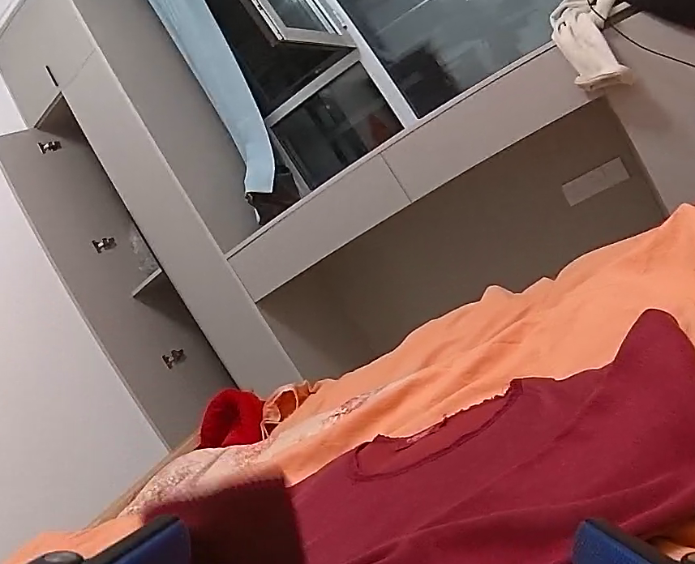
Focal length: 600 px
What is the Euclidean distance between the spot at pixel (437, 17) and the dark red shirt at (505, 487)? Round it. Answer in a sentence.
Taking depth into account, the spot at pixel (437, 17) and the dark red shirt at (505, 487) are 8 feet apart.
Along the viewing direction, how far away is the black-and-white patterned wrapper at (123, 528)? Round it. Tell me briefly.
I don't see a black-and-white patterned wrapper.
